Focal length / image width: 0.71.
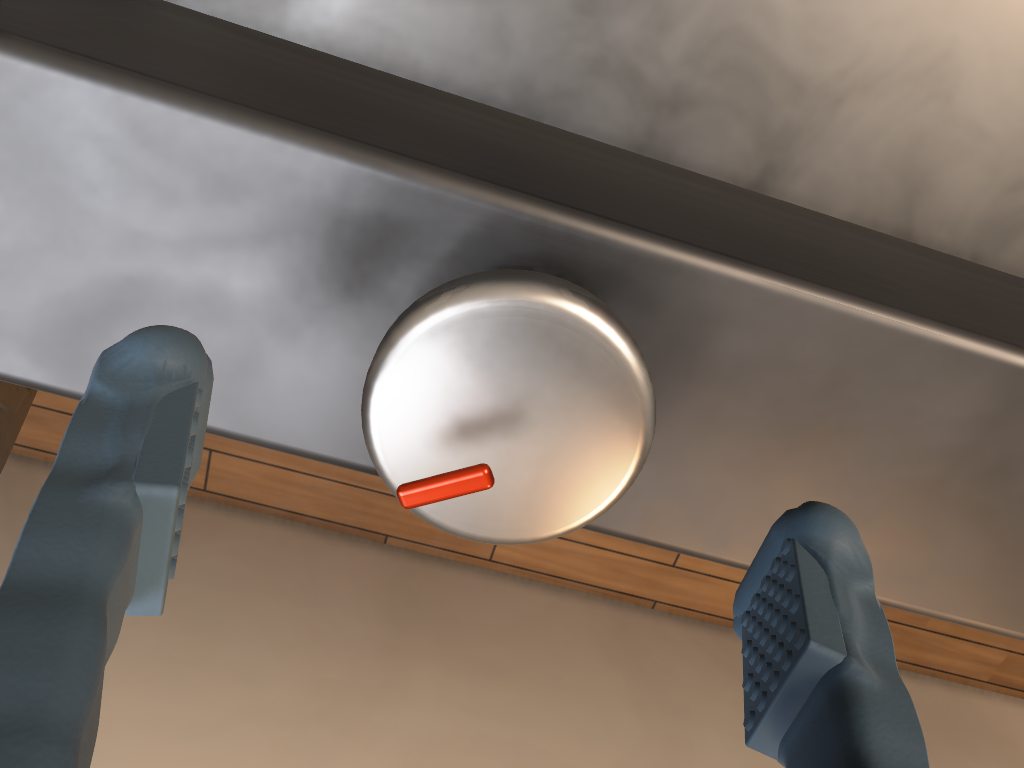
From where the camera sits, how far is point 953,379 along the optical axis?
0.175 m

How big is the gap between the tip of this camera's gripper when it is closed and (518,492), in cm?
1.9

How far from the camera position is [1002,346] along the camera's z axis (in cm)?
17.4

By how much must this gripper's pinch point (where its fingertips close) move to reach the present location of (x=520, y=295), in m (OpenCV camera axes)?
(0.005, -0.034, 0.001)

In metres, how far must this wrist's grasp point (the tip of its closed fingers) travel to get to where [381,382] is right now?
0.030

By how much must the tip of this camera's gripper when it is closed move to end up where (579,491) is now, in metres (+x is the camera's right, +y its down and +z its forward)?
(0.017, 0.004, 0.018)

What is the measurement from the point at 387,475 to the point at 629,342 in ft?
0.183

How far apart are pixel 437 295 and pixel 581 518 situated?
0.056m

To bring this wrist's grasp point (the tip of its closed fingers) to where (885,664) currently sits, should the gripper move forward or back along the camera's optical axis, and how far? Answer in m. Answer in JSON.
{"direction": "back", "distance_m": 0.029}

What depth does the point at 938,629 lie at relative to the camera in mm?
1502

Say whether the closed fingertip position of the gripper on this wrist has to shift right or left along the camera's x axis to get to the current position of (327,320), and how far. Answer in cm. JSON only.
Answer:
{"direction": "left", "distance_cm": 3.9}

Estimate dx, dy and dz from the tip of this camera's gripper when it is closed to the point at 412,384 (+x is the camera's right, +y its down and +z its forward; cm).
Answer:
(-1.6, -1.8, 0.8)

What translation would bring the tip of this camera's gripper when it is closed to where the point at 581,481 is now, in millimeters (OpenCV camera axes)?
(18, 2, 17)

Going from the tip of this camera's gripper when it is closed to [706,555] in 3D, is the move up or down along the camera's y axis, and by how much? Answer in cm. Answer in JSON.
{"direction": "down", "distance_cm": 2.8}

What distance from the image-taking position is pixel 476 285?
0.137 meters

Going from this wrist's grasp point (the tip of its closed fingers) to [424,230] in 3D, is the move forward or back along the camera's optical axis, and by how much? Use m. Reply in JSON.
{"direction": "forward", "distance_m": 0.025}

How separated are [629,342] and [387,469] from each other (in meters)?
0.055

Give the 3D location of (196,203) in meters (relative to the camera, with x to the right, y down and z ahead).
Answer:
(-0.068, -0.039, 0.157)

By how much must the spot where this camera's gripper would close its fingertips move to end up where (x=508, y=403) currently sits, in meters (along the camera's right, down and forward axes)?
(0.003, -0.014, 0.009)

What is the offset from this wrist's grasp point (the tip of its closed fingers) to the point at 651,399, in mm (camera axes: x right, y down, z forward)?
(31, -15, 10)
